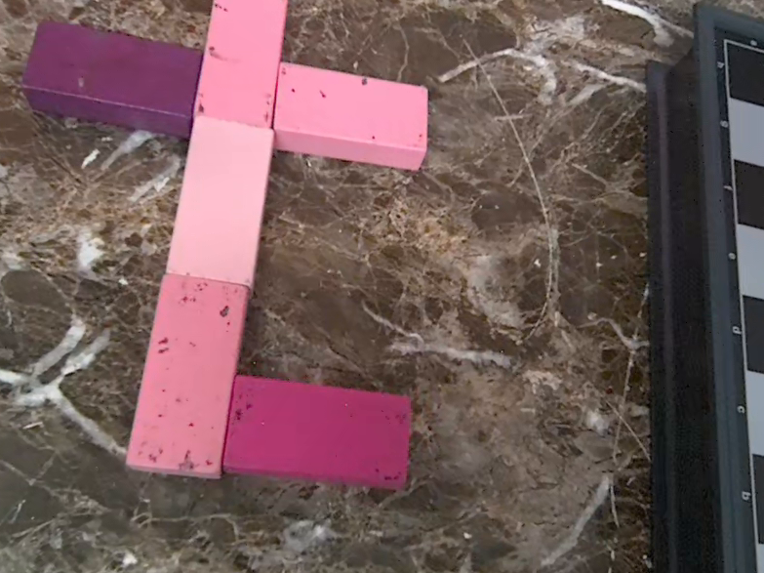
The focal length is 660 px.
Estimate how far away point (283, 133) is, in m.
0.252
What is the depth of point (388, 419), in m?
0.224
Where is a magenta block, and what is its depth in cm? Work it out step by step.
Location: (301, 430)
Edges: (228, 423), (408, 442)
Apparent size = sqrt((408 - 228)^2 + (442 - 423)^2) = 181 px
Actual size ≈ 6.0 cm
Depth = focal length * actual size / apparent size = 660 * 6.0 / 181 = 21.9 cm
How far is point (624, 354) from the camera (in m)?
0.268
